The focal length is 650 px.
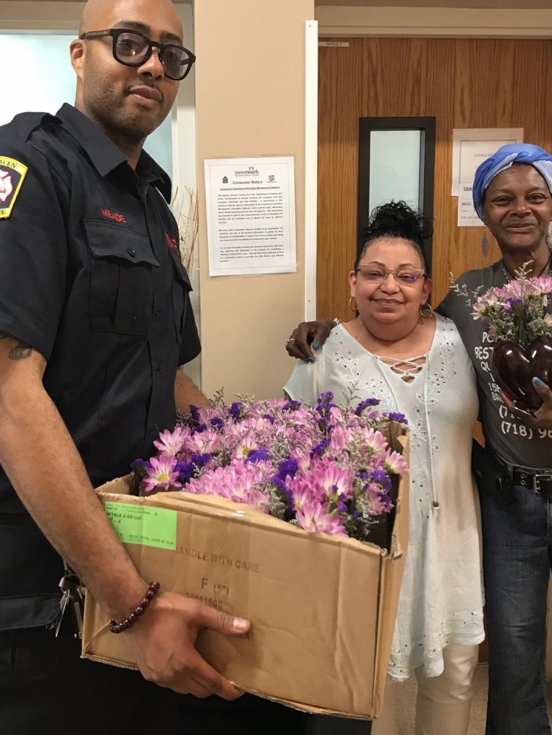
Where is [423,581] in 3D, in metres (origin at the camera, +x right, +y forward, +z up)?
(0.34, 1.48, -0.50)

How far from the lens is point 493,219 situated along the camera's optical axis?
152 centimetres

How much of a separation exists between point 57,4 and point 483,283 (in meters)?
1.55

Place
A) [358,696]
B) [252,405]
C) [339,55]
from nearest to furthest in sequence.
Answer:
[358,696] → [252,405] → [339,55]

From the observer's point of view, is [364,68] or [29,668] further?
[364,68]

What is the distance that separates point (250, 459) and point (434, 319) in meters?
0.92

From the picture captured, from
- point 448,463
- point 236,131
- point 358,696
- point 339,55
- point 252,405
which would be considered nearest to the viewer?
point 358,696

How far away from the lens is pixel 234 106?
1795 mm

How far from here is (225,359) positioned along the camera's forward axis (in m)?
1.89

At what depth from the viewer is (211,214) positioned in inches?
72.8

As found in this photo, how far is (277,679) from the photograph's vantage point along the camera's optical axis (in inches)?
32.5

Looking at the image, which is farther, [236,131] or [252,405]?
[236,131]

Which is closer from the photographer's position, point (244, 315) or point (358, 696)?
point (358, 696)

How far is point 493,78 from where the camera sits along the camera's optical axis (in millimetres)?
2236

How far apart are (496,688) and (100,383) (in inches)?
50.0

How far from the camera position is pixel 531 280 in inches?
55.5

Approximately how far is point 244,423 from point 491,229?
86 centimetres

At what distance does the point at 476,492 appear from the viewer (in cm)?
160

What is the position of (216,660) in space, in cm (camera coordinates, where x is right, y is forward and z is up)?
(-8, 86, -39)

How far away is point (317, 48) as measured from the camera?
2.03 m

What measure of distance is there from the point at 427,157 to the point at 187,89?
2.74ft

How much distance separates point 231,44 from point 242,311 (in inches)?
28.2

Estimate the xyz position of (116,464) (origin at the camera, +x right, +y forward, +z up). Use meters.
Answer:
(-0.26, 1.07, -0.16)
